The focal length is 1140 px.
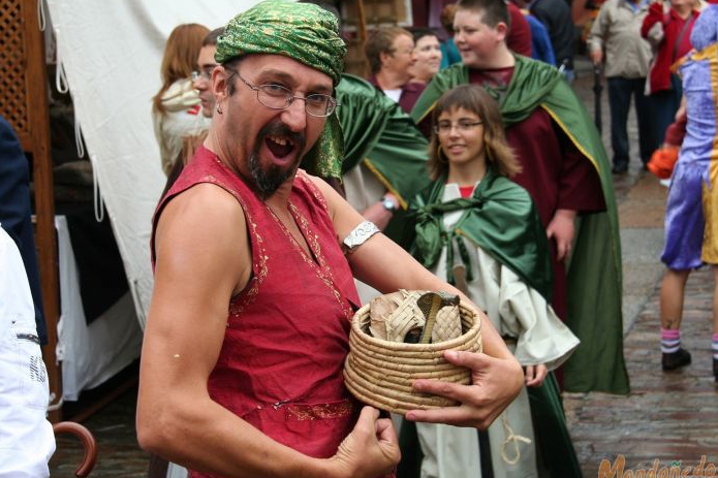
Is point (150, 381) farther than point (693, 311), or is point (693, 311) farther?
point (693, 311)

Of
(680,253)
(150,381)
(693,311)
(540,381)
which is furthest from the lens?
(693,311)

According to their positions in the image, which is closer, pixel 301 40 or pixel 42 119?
pixel 301 40

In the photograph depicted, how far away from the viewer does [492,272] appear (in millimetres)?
4655

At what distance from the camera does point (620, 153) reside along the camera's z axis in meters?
12.0

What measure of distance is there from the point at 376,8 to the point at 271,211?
777cm

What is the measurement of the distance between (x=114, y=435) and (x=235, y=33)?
14.0 feet

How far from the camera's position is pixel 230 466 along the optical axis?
1.97 meters

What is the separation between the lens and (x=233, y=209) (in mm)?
2085

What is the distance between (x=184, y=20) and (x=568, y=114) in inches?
80.9

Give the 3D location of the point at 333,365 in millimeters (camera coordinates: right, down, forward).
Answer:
(-51, 252, 2254)

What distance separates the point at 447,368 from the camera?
2.18 m

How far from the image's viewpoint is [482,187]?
4843 mm

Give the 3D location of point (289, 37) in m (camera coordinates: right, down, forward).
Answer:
(-0.13, -0.38, 2.13)

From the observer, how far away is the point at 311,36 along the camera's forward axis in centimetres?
215

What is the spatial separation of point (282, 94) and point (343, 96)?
3080mm

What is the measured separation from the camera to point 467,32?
5637 millimetres

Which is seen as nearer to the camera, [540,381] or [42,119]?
[540,381]

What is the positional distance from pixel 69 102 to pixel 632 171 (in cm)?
712

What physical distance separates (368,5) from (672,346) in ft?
14.5

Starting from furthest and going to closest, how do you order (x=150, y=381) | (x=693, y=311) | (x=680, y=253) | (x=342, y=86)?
1. (x=693, y=311)
2. (x=680, y=253)
3. (x=342, y=86)
4. (x=150, y=381)

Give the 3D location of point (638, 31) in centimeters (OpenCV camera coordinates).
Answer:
(292, -216, 1184)

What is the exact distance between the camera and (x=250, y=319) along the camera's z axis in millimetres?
2106
